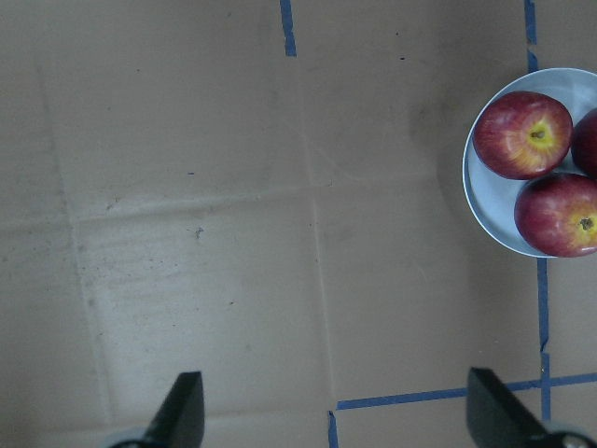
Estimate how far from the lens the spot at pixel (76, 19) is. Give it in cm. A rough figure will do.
Around 42 centimeters.
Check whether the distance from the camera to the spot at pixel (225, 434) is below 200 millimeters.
No.
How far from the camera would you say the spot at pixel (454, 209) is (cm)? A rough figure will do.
Around 45 centimeters.
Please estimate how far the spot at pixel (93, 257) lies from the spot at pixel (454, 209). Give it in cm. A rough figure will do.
Around 38 centimeters.
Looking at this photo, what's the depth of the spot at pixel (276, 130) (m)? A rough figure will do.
Around 0.43 meters.
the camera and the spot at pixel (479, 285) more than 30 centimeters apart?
Yes.
